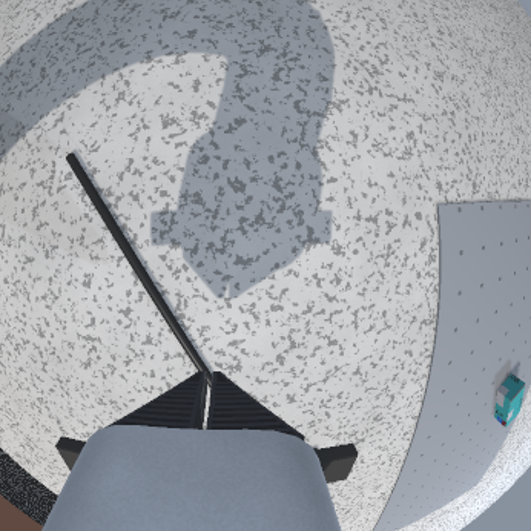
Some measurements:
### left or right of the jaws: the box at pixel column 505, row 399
Easy: right.

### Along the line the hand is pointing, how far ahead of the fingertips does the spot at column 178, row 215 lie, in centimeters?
Around 5.0 centimeters to go.

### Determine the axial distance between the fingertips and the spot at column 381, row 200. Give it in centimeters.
The spot at column 381, row 200: 5.1 centimeters.

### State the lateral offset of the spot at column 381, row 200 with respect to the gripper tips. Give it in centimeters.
10.7 centimeters to the right to line up with the spot at column 381, row 200.

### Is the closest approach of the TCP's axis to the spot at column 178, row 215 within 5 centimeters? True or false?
False

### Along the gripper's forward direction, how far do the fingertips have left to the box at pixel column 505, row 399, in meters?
The box at pixel column 505, row 399 is 0.024 meters ahead.

